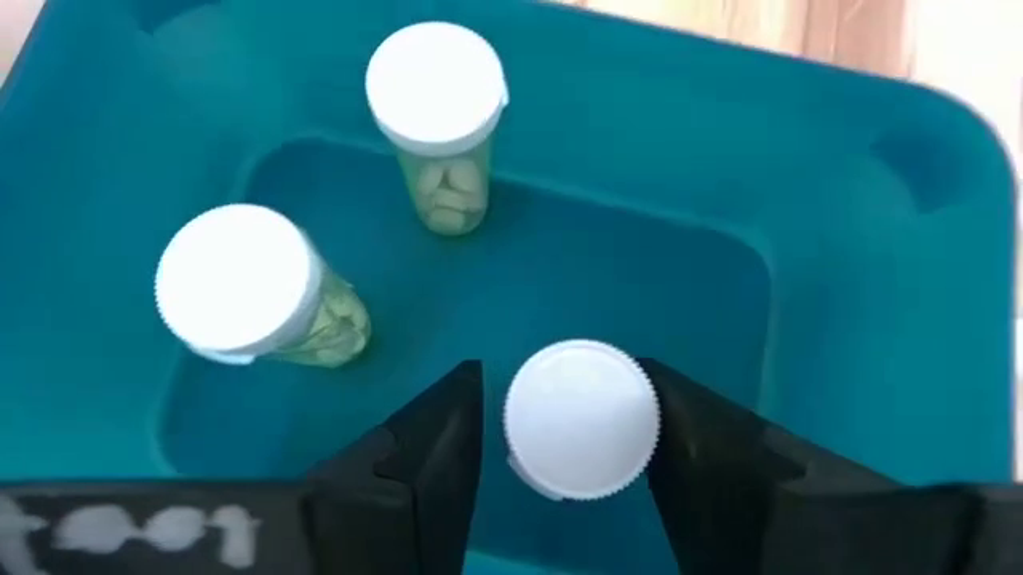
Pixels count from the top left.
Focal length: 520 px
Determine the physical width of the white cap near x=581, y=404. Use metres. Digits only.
0.026
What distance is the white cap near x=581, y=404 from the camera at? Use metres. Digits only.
0.086
